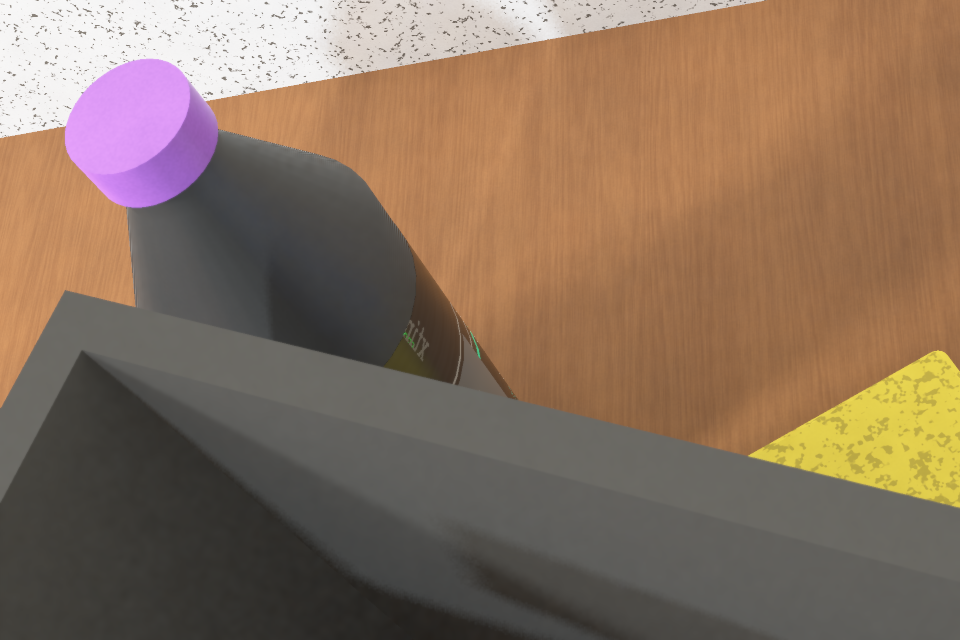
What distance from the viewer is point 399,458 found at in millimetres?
279

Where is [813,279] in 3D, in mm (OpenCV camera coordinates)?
(106, -13, 508)

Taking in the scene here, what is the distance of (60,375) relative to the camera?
29.6 cm

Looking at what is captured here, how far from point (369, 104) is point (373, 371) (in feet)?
1.137

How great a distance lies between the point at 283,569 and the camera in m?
0.373

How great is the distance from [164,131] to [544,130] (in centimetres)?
25.6

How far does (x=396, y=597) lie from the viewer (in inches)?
15.50

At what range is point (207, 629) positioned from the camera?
0.350 meters

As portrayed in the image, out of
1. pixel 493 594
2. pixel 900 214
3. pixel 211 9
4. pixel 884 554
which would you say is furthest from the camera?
pixel 211 9

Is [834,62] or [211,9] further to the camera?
[211,9]

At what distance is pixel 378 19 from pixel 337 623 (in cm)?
26.5

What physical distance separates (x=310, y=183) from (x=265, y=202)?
0.055ft

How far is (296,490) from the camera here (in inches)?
13.06

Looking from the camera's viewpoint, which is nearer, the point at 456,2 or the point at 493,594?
the point at 493,594

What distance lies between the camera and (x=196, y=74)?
0.622 m

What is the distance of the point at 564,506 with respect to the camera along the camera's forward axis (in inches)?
10.46

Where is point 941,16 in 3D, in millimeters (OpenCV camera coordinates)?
(156, -103, 540)

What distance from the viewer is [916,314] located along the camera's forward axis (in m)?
0.490

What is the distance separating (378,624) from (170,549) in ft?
0.325

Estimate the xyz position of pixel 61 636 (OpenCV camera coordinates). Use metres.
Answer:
(-0.081, 0.061, 0.308)

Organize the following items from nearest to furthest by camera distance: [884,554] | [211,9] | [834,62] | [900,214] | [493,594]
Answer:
[884,554] < [493,594] < [900,214] < [834,62] < [211,9]

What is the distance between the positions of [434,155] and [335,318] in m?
0.221

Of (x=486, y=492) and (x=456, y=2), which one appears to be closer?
(x=486, y=492)
